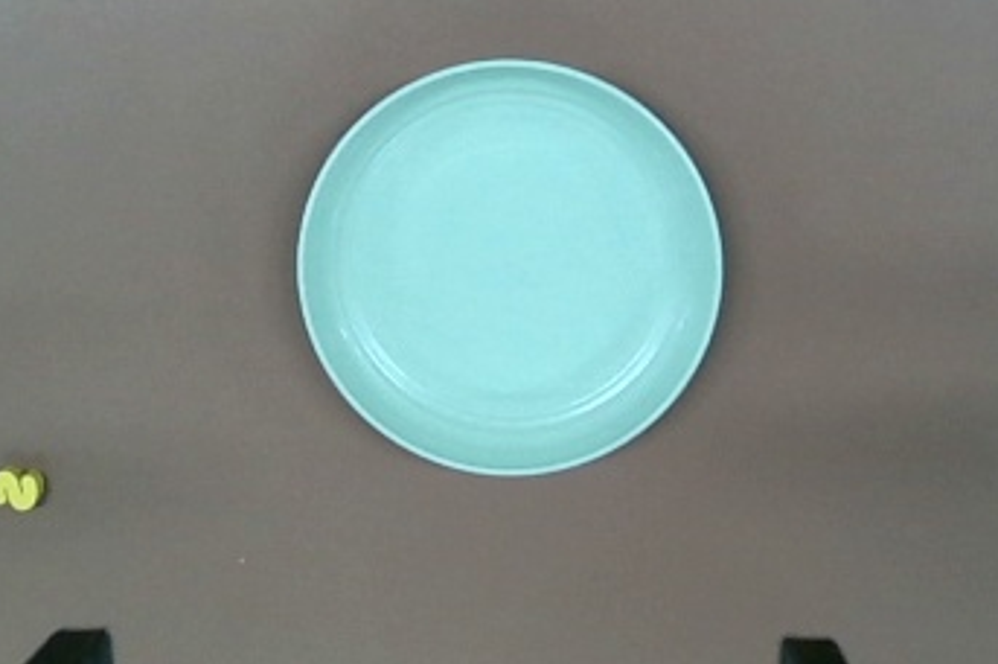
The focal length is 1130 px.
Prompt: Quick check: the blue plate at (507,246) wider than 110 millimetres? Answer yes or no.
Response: Yes

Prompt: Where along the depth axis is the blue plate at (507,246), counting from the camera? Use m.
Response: 0.543 metres

